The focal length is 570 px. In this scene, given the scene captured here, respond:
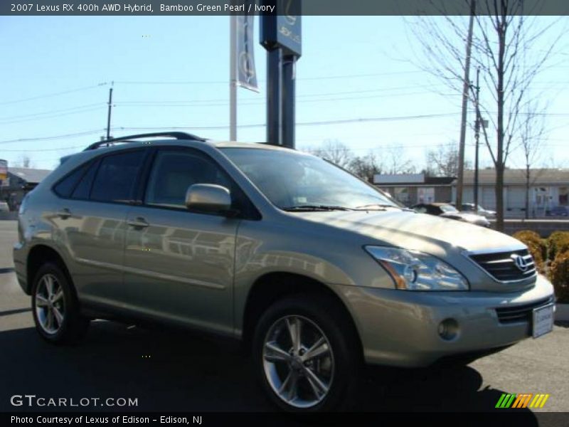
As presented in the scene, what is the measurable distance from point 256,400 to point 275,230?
4.09 ft

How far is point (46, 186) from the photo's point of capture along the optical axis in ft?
19.0

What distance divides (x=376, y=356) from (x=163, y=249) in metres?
1.87

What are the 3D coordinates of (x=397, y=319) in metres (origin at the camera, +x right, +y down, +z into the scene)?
(0.64, 0.60, 3.26)

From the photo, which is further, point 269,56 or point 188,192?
point 269,56

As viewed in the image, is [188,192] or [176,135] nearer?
[188,192]

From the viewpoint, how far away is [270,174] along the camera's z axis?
4.42 meters

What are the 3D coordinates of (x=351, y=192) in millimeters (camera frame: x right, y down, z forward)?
(551, -172, 4703)

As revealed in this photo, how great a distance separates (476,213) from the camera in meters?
33.4

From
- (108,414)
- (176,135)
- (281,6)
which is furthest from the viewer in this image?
(281,6)

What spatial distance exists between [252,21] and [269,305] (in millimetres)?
7647

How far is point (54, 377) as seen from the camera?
4484 mm

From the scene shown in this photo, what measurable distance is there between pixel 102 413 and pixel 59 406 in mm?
344

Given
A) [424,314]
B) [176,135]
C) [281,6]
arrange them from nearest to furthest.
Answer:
[424,314]
[176,135]
[281,6]

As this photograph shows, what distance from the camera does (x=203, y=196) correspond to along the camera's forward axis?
3.92 metres

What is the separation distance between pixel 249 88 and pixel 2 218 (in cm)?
3656

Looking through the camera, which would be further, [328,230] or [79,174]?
[79,174]

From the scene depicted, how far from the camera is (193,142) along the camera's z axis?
15.1ft

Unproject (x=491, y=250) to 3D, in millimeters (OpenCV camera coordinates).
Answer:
(1315, 232, 3641)

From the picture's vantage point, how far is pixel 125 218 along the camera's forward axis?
4.73m

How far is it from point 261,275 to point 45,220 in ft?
9.23

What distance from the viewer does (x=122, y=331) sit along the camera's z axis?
6094 millimetres

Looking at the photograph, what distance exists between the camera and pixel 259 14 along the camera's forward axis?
8812 millimetres
